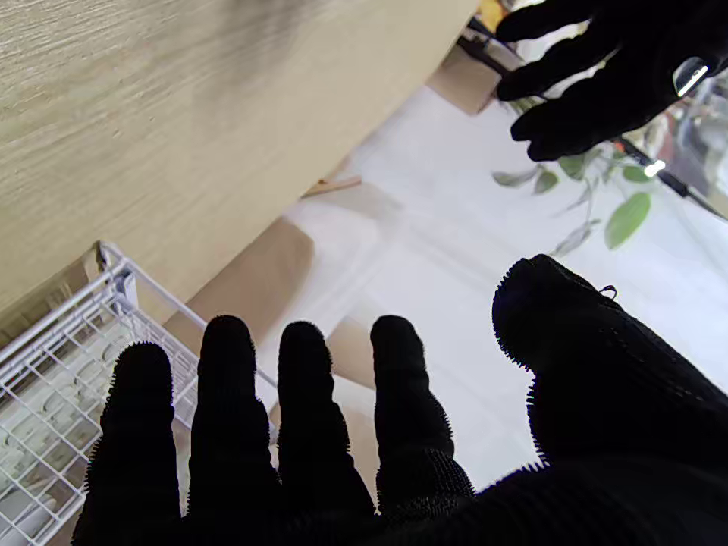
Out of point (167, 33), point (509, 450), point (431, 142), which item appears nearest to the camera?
point (167, 33)

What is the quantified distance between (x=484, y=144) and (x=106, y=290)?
81.0 centimetres

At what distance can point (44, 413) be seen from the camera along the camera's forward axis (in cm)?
22.6

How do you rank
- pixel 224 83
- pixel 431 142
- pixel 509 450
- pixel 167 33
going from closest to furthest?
pixel 167 33 → pixel 224 83 → pixel 509 450 → pixel 431 142

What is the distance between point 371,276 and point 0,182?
0.531 m

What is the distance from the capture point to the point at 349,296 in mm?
630

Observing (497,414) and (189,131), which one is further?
(497,414)

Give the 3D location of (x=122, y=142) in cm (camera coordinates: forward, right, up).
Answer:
(20.6, -12.3, 6.6)

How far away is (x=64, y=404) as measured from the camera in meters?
0.235

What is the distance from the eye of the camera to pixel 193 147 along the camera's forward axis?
10.59 inches

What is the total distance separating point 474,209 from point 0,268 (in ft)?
2.410

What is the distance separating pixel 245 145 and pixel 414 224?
0.452m

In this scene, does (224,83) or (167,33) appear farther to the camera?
(224,83)

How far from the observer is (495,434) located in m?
0.608

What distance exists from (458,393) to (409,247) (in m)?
0.252

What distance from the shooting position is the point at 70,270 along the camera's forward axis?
24.5 cm

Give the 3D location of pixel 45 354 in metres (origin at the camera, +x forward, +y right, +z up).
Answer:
(0.221, -0.176, -0.045)

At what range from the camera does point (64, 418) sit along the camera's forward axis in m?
0.241

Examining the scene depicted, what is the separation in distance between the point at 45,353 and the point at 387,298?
0.481m

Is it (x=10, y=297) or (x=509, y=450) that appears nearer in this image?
(x=10, y=297)

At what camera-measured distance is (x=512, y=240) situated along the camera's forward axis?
2.630 feet

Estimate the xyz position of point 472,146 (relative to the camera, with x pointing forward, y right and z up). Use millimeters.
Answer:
(872, 225, 262)

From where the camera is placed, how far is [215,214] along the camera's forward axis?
0.385 m
